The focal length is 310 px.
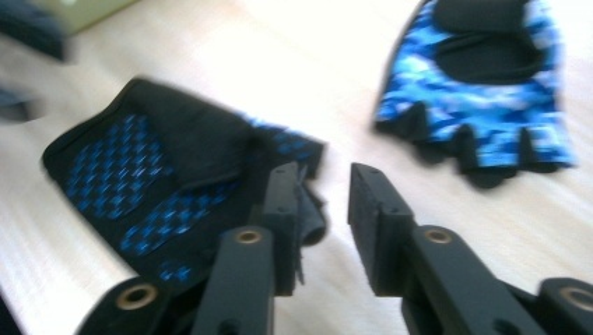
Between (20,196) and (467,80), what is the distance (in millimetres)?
231

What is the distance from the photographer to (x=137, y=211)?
12.7cm

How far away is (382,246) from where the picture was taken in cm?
7.5

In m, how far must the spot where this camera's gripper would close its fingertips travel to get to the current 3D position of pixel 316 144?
0.04

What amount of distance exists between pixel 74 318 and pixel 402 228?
0.13 metres

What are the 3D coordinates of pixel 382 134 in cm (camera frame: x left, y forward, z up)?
(-4.4, 15.6, 1.7)

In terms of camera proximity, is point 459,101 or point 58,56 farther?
point 459,101

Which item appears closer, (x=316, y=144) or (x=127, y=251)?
(x=127, y=251)

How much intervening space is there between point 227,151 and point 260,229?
0.07 meters

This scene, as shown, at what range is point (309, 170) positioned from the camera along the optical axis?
14.1cm

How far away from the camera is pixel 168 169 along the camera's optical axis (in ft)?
0.45

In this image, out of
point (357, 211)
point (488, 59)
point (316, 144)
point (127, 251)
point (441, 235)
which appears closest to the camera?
point (441, 235)

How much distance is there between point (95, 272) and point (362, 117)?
14.4 centimetres

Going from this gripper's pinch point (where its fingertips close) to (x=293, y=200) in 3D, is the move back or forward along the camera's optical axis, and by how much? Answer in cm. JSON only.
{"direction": "back", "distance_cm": 3.3}

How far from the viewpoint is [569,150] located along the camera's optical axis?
0.490 feet

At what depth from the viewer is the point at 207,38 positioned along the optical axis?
0.633 feet

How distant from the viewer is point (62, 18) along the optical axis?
18.7cm

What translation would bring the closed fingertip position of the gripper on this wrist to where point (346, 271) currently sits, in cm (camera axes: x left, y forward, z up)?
(-1.2, 1.3, -3.7)

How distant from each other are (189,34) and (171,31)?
0.01 m

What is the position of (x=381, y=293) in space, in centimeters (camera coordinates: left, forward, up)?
(-2.2, 7.9, -3.3)

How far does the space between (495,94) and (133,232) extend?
7.11 inches

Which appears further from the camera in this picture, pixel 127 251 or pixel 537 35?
pixel 537 35

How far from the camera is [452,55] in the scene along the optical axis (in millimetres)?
170

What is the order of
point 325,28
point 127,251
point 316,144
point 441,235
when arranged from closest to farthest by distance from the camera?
point 441,235 < point 127,251 < point 316,144 < point 325,28

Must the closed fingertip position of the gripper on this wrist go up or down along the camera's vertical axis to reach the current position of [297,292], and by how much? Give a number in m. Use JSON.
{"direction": "down", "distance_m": 0.044}

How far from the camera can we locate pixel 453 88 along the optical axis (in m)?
0.16

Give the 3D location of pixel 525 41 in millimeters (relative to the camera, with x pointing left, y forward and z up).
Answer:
(-123, 162, 68)
